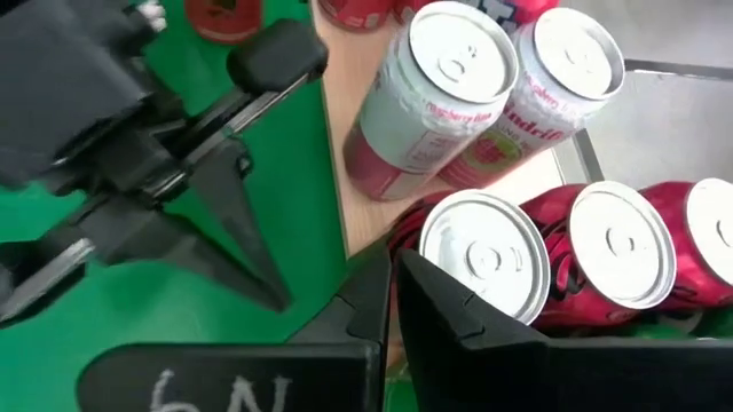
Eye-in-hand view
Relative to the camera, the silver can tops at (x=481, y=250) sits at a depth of 13 centimetres.
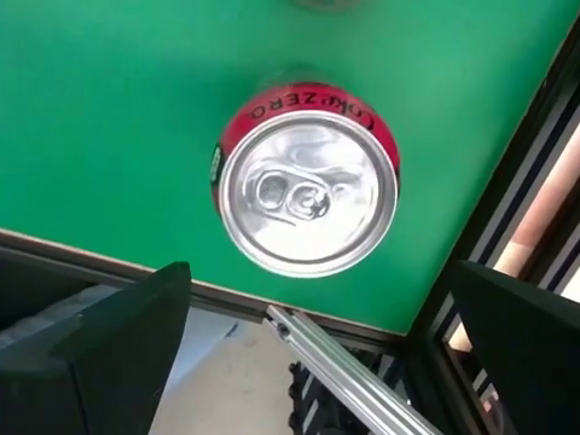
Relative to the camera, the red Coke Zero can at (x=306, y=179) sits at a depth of 12 centimetres.
